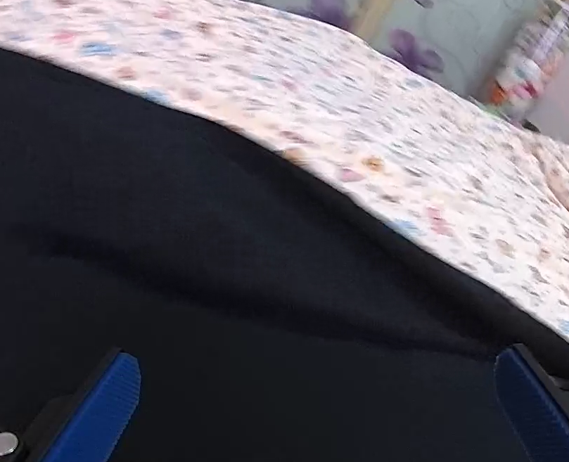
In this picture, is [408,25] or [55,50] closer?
[55,50]

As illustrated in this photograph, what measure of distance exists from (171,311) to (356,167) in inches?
13.56

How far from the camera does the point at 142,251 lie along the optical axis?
241 millimetres

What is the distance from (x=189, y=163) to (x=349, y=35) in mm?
994

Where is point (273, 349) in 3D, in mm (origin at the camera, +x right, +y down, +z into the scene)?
(-7, 68, 242)

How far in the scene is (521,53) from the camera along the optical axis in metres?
1.771

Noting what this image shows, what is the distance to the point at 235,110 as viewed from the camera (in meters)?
0.496

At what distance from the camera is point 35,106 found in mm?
320

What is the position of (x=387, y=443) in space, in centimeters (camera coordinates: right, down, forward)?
(5.8, 12.2, 22.3)

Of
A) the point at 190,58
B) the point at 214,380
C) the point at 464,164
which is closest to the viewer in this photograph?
the point at 214,380

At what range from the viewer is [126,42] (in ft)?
1.713

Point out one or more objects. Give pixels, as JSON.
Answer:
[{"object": "bed", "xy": [391, 124]}]

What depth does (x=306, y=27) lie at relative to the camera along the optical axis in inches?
42.32

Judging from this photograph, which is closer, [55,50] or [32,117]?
[32,117]

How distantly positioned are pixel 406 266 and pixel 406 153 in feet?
1.047

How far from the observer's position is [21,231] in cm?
21.2

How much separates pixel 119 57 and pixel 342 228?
34.9cm

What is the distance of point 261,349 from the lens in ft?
0.782
